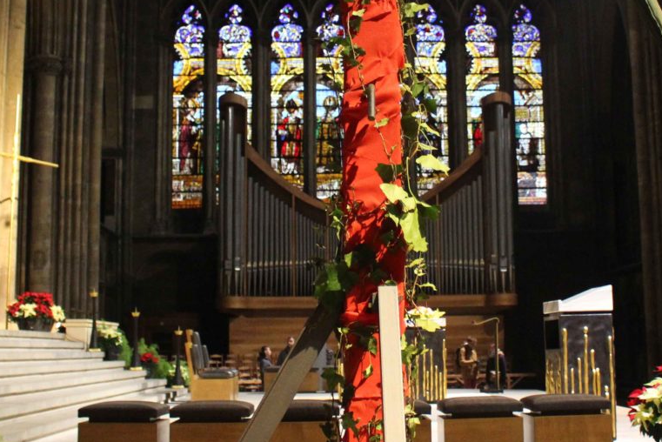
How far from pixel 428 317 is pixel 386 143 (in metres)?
0.43

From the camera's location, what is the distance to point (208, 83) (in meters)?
22.1

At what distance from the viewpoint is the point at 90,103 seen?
712 inches

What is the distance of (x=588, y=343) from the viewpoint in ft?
25.6

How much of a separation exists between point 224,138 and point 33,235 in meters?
3.43

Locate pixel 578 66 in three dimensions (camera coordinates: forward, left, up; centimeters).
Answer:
(2165, -500, 311)

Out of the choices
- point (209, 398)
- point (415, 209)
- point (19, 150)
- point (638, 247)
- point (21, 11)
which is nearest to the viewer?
point (415, 209)

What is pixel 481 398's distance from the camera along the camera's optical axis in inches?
243

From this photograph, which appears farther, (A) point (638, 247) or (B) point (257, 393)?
(A) point (638, 247)

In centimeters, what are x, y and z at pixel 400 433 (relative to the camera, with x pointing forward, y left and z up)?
(218, -14, -42)

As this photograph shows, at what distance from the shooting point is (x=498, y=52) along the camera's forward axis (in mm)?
22271

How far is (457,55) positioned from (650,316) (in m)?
7.81

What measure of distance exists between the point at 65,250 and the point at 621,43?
10674 mm

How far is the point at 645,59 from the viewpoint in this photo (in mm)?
16411

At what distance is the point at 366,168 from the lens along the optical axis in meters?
2.53

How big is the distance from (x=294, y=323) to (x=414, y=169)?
15.1 metres

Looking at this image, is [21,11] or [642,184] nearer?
[21,11]

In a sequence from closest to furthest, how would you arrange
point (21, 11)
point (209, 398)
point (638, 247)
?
point (209, 398)
point (21, 11)
point (638, 247)

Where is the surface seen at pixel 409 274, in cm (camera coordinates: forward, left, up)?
(278, -20, -13)

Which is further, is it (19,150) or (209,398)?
(19,150)

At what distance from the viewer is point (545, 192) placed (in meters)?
21.9

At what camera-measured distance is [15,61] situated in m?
13.3

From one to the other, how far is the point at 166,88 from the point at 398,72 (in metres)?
20.0
